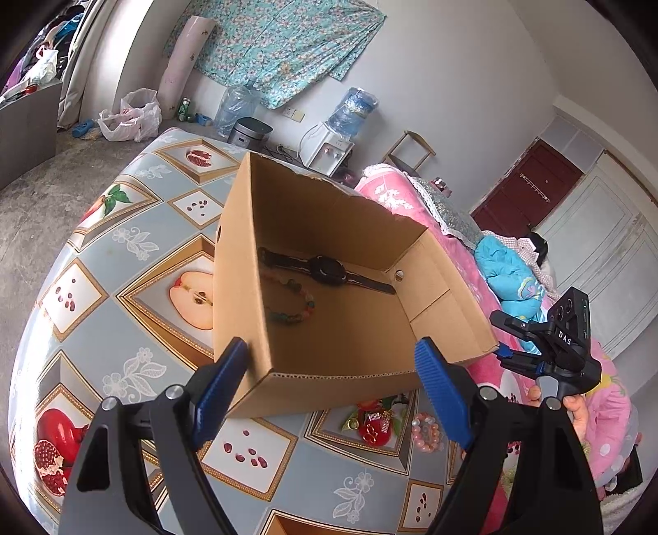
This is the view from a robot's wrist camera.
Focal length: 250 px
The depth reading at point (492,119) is 6 ft.
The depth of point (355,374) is 1 ft.
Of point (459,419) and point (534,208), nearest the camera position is point (459,419).
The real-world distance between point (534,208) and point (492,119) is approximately 4 ft.
